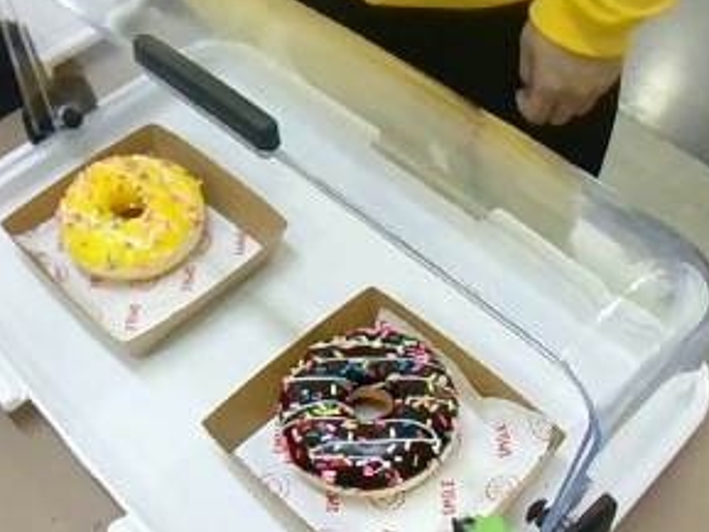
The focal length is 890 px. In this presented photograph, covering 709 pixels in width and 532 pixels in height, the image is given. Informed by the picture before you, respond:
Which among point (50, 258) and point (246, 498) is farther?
point (50, 258)

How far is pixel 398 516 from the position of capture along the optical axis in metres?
0.438

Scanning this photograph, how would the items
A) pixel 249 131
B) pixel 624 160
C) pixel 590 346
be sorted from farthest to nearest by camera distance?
pixel 624 160, pixel 249 131, pixel 590 346

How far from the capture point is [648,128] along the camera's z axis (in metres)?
1.833

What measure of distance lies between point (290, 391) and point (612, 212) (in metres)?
0.191

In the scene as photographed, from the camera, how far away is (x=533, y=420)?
1.516ft

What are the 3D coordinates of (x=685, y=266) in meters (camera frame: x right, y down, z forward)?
(0.140, 0.000, 0.359)

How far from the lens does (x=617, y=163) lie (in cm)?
176.9

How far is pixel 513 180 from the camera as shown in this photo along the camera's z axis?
37.4 centimetres

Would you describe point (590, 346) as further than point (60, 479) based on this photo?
No

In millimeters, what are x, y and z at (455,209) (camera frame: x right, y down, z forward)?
(41, -23, 357)

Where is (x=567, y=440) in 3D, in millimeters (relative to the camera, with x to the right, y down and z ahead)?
(116, 93, 464)

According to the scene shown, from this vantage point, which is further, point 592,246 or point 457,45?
point 457,45

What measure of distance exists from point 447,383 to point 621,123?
1523mm

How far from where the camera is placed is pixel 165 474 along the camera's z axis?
1.522 ft

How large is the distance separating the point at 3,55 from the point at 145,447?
33.9 cm

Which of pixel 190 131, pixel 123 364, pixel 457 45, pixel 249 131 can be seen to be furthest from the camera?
pixel 457 45

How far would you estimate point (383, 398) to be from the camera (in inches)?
17.79

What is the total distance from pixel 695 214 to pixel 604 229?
144.3 centimetres

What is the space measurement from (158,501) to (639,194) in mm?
1452

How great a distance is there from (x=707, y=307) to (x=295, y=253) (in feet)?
0.905

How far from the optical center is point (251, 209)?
562 mm

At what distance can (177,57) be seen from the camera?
0.366 meters
